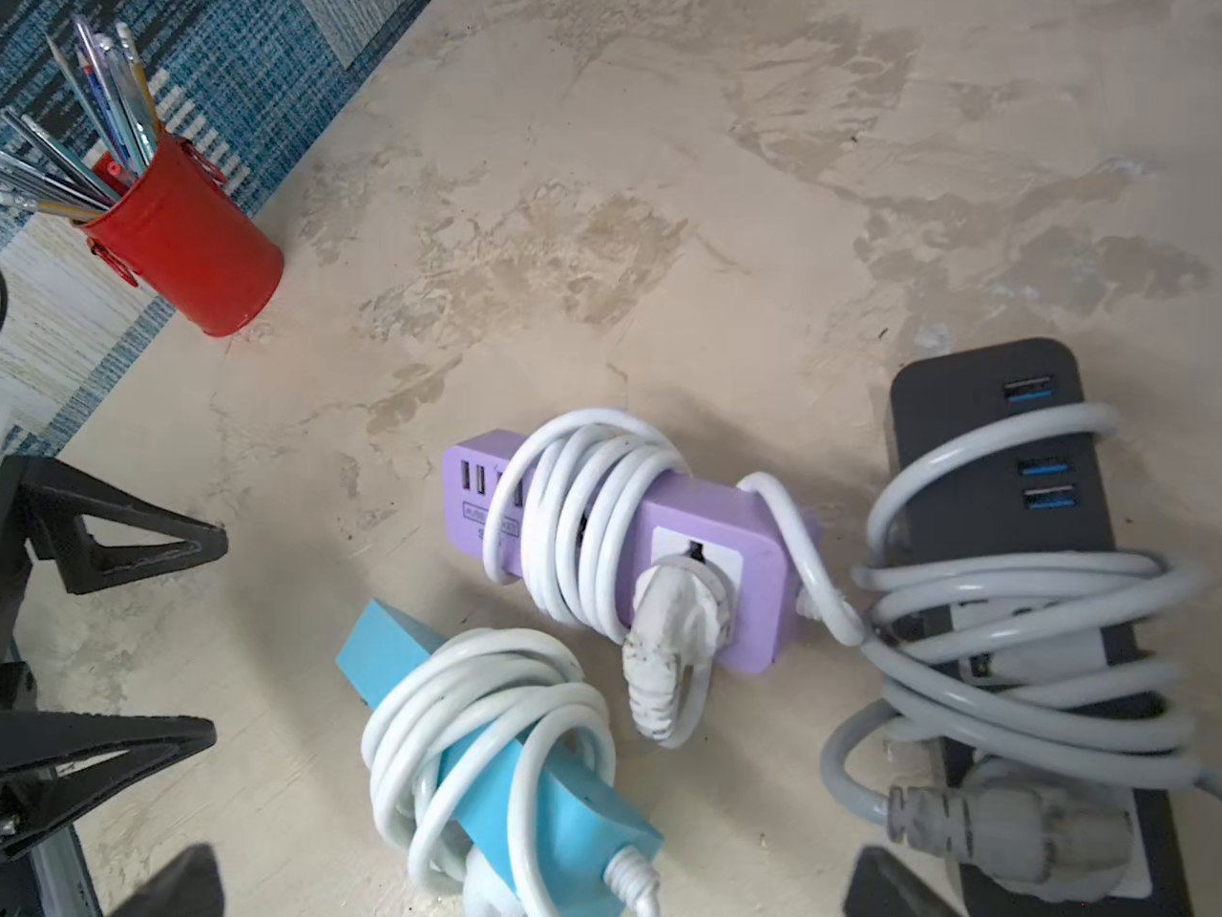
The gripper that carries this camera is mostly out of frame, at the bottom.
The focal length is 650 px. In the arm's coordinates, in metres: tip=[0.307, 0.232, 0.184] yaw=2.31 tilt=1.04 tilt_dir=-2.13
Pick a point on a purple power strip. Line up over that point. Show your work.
Purple power strip: pixel (689, 512)
Spot straight below the gripper: (734, 912)
Gap right in the image ≈ 0.013 m (as if seen from straight overhead; perspective puts the point's pixel left of the landing spot)
Gap up in the image ≈ 0.111 m
Image right, in the arm's axes = (cos(yaw), sin(yaw)) = (cos(2.31), sin(2.31)) = (-0.674, 0.739)
Image up, in the arm's axes = (-sin(yaw), cos(yaw)) = (-0.739, -0.674)
Move = gap right × image right + gap up × image up = 0.013 × (-0.674, 0.739) + 0.111 × (-0.739, -0.674) = (-0.091, -0.065) m
New position = tip + move = (0.307, 0.232) + (-0.091, -0.065) = (0.216, 0.167) m
Length of the move = √((-0.091)² + (-0.065)²) = 0.112 m
Lined up before moving (within 0.02 m)? 0.112 ≥ 0.02, so no
